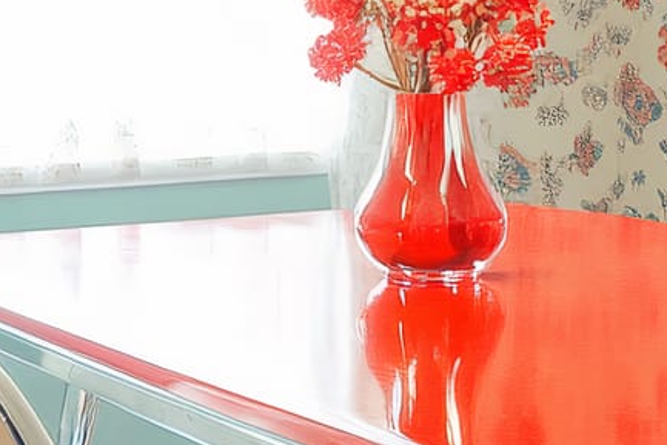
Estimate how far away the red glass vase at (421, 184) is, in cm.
197.5
